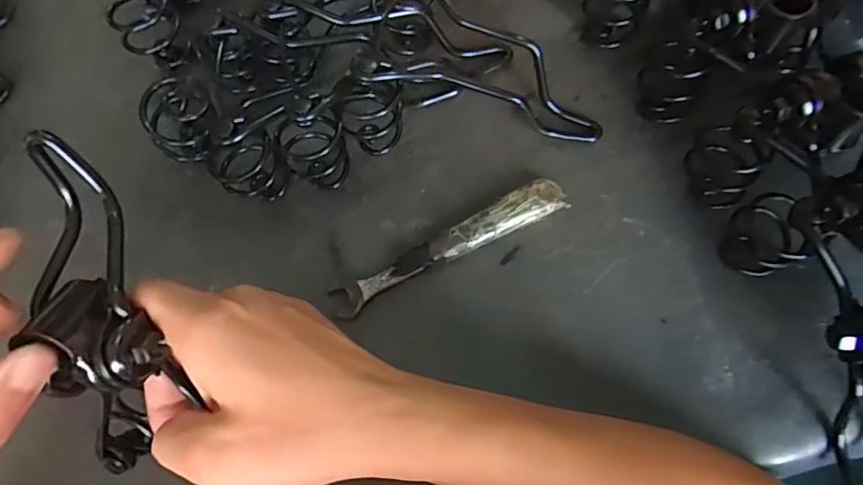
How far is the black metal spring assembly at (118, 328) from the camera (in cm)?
23.1
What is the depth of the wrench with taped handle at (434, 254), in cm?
35.8
